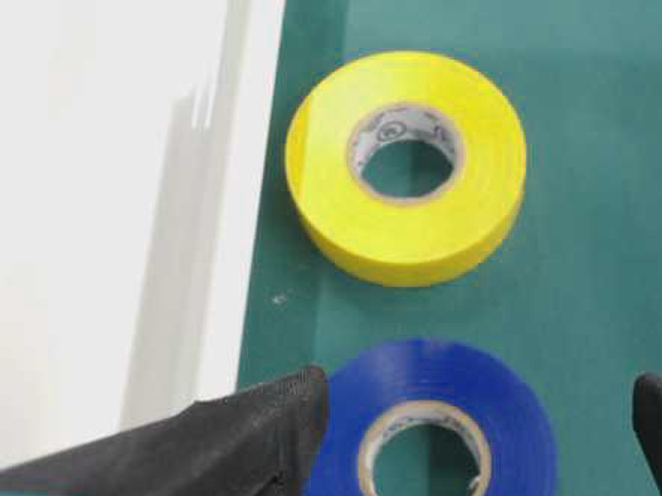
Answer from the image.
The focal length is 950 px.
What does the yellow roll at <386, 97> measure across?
7.3 centimeters
